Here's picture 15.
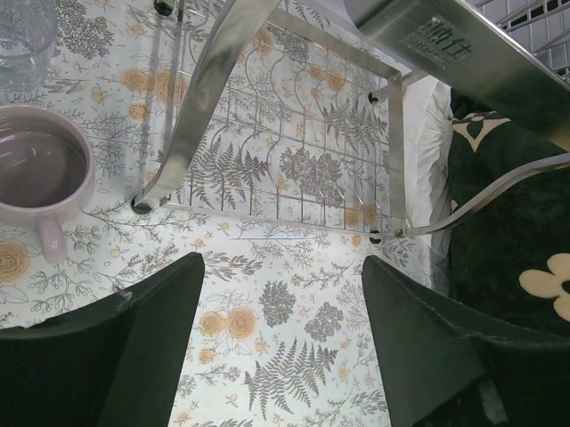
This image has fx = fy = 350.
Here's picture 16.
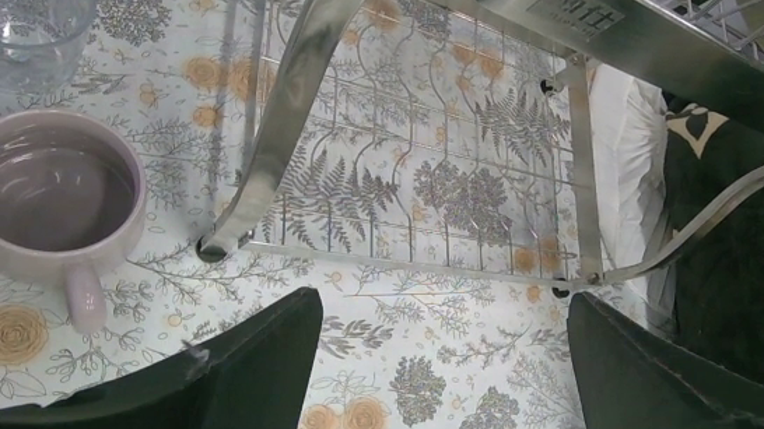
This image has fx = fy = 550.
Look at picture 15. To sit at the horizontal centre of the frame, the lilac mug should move right.
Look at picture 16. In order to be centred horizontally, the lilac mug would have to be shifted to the right.
